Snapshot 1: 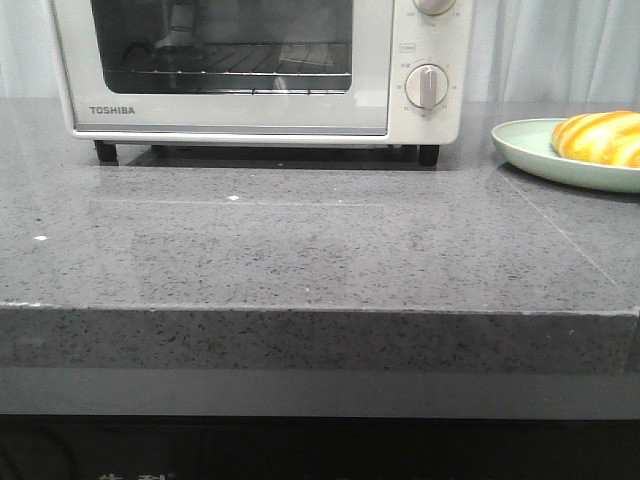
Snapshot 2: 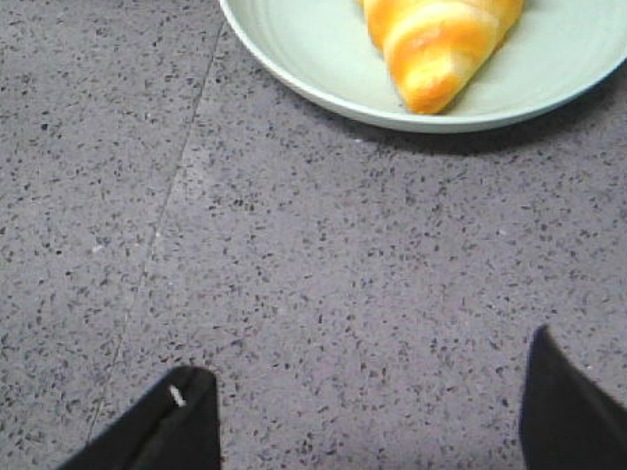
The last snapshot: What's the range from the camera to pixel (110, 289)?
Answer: 262 millimetres
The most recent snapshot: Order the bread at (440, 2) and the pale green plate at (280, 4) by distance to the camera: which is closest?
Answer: The bread
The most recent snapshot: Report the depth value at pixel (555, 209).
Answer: 266 millimetres
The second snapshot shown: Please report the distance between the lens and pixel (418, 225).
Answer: 267 millimetres
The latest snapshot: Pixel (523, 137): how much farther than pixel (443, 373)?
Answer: 47 millimetres
